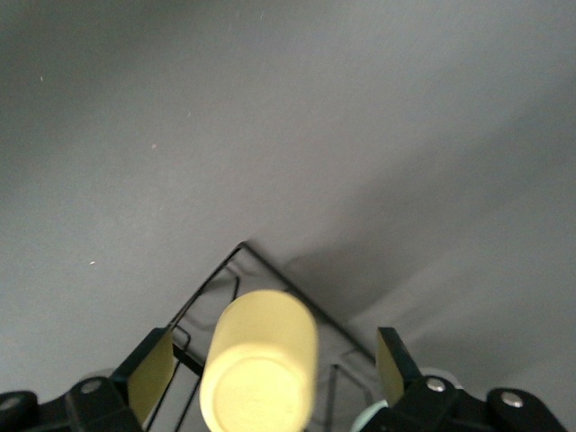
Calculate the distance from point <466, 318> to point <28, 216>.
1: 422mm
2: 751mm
1
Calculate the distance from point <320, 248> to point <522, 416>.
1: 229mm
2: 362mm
1
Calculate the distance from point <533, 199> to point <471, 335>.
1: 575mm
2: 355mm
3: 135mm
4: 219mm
3
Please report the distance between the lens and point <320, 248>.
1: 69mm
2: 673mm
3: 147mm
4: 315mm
4
